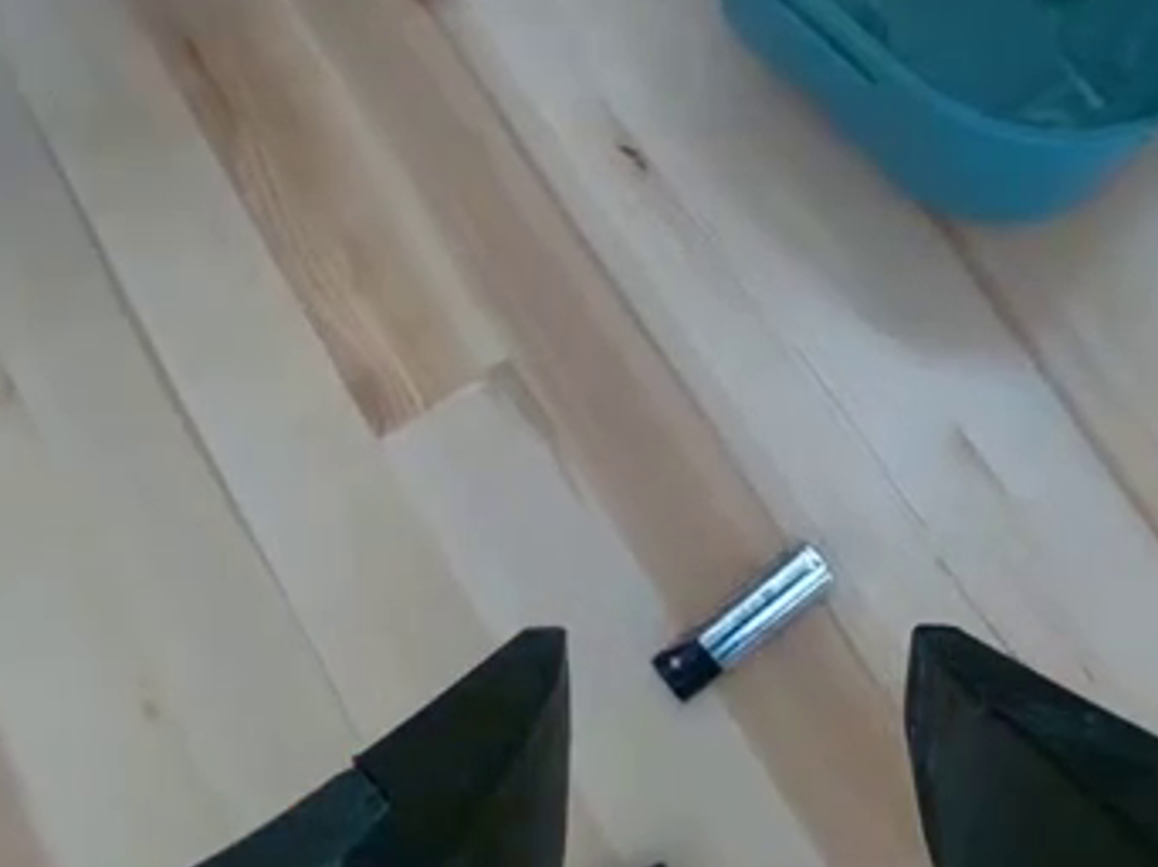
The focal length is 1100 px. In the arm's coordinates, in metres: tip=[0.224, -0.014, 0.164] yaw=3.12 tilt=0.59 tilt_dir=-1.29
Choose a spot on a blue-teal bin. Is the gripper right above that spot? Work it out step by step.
Blue-teal bin: at (1000, 76)
Spot straight below the gripper: (800, 705)
Offset right in the picture ≈ 0.058 m
Offset up in the picture ≈ 0.162 m
Picture right, in the arm's axes = (cos(yaw), sin(yaw)) = (cos(3.12), sin(3.12)) = (-1.000, 0.022)
Picture up, in the arm's axes = (-sin(yaw), cos(yaw)) = (-0.022, -1.000)
Move = offset right · picture right + offset up · picture up = 0.058 · (-1.000, 0.022) + 0.162 · (-0.022, -1.000) = (-0.062, -0.161) m
Goal = tip + move = (0.224, -0.014) + (-0.062, -0.161) = (0.162, -0.175) m
Length of the move = √((-0.062)² + (-0.161)²) = 0.173 m
Lined up (within 0.02 m)? 0.173 ≥ 0.02, so no
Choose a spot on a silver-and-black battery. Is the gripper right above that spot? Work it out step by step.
Silver-and-black battery: at (783, 597)
Spot straight below the gripper: (800, 705)
Offset right in the picture ≈ -0.004 m
Offset up in the picture ≈ 0.026 m
Picture right, in the arm's axes = (cos(yaw), sin(yaw)) = (cos(3.12), sin(3.12)) = (-1.000, 0.022)
Picture up, in the arm's axes = (-sin(yaw), cos(yaw)) = (-0.022, -1.000)
Move = offset right · picture right + offset up · picture up = -0.004 · (-1.000, 0.022) + 0.026 · (-0.022, -1.000) = (0.003, -0.026) m
Goal = tip + move = (0.224, -0.014) + (0.003, -0.026) = (0.227, -0.040) m
Length of the move = √(0.003² + (-0.026)²) = 0.026 m
Lined up (within 0.02 m)? 0.026 ≥ 0.02, so no
